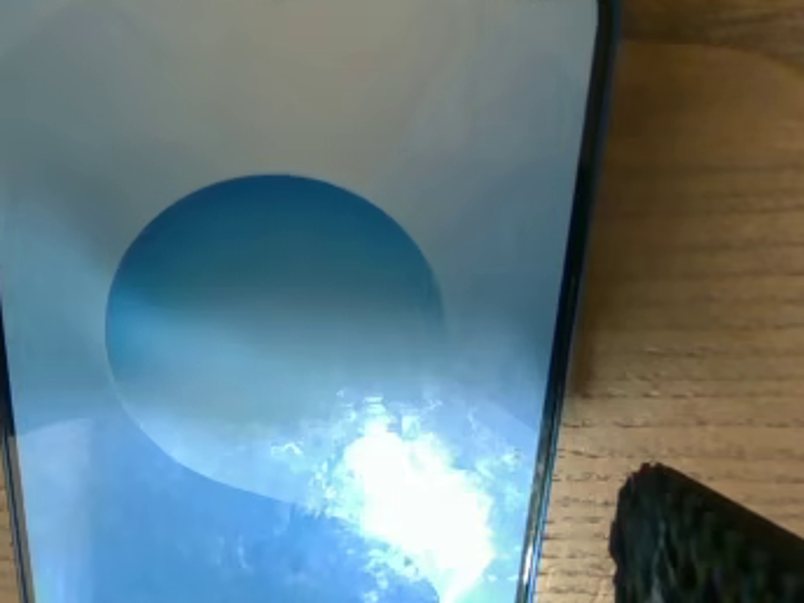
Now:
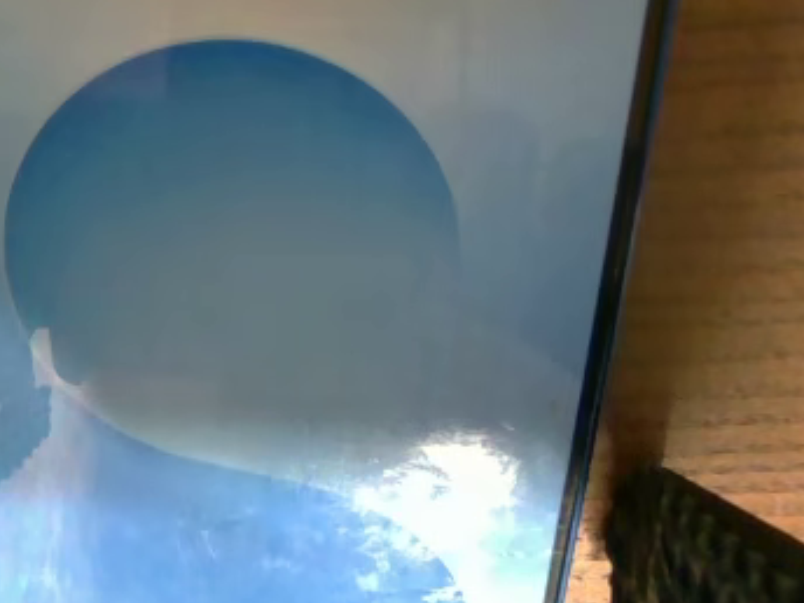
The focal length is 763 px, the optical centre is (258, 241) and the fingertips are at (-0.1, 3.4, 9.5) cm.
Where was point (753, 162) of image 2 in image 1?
[668, 273]
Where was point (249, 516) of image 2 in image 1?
[276, 537]
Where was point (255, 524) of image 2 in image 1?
[281, 544]
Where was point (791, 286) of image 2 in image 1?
[706, 368]
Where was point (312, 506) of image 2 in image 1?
[327, 530]
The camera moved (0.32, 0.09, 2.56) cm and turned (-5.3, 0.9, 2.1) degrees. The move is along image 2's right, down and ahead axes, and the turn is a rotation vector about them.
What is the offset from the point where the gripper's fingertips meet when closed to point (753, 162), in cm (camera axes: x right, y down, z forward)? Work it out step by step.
Match in image 1: (668, 273)
Lens distortion: small
Corrected for the turn = (668, 273) rotated by (5.3, -0.9, -2.1) degrees = (653, 188)
Disparity in x = 653 − 753 = -100 px
Pixels from centre = 653 − 258 = 395 px
Depth = (focal length × move right − pixels from centre × move ahead) / disparity = (763 × 0.32 − 395 × 2.56) / (-100) = (244.16 − 1011.2) / (-100) = -767.04 / (-100) = 7.7 cm
Right of the camera = (x − centre x) × depth / focal length = (753 − 258) × 7.7 / 763 = 5.0 cm
Down from the camera = (y − centre y) × depth / focal length = (162 − 241) × 7.7 / 763 = -0.8 cm
From the fingertips = (right, down, depth) − fingertips = (5.0, -0.8, 7.7) − (-0.1, 3.4, 9.5) = (5.1, -4.2, -1.8) cm
Between the fingers? no
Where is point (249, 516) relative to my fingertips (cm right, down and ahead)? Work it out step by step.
Match in image 1: (276, 537)
Lens distortion: small
Corrected for the turn = (276, 537) rotated by (5.3, -0.9, -2.1) degrees = (273, 458)
Disparity in y = 458 − 516 = -58 px
Pixels from centre = 458 − 241 = 217 px
Depth = (focal length × move down − pixels from centre × move ahead) / disparity = (763 × 0.09 − 217 × 2.56) / (-58) = (68.67 − 555.52) / (-58) = -486.85 / (-58) = 8.4 cm
Right of the camera = (x − centre x) × depth / focal length = (249 − 258) × 8.4 / 763 = -0.1 cm
Down from the camera = (y − centre y) × depth / focal length = (516 − 241) × 8.4 / 763 = 3.0 cm
From the fingertips = (right, down, depth) − fingertips = (-0.1, 3.0, 8.4) − (-0.1, 3.4, 9.5) = (0.0, -0.4, -1.1) cm
Between the fingers? yes
